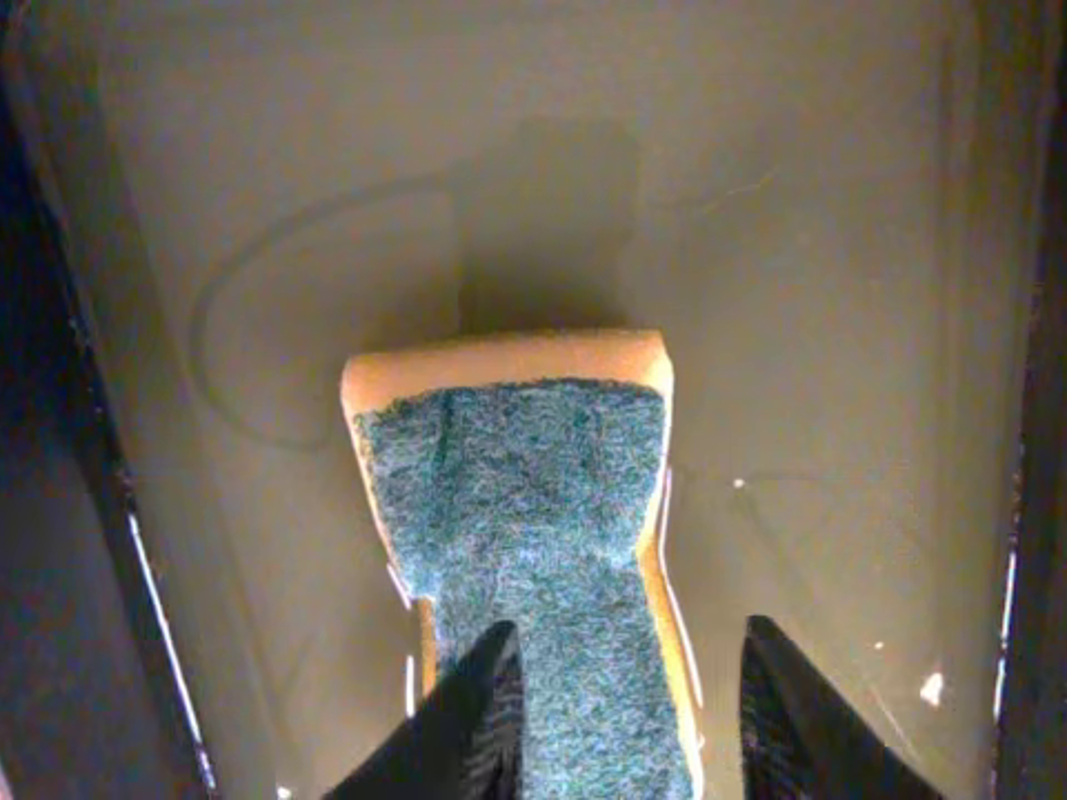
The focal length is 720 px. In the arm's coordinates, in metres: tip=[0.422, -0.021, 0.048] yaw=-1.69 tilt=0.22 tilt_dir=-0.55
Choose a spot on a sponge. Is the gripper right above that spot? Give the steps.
Sponge: pixel (527, 490)
Going straight down, the gripper lands at: (617, 561)
Gap right in the image: about -0.014 m
Gap up in the image: about 0.014 m
Image right, in the arm's axes = (cos(yaw), sin(yaw)) = (cos(-1.69), sin(-1.69)) = (-0.119, -0.993)
Image up, in the arm's axes = (-sin(yaw), cos(yaw)) = (0.993, -0.119)
Move = gap right * image right + gap up * image up = -0.014 * (-0.119, -0.993) + 0.014 * (0.993, -0.119) = (0.016, 0.012) m
New position = tip + move = (0.422, -0.021) + (0.016, 0.012) = (0.438, -0.009) m
Distance to move = sqrt(0.016^2 + 0.012^2) = 0.02000 m
Lined up (within 0.02 m)? 0.02000 >= 0.02, so no
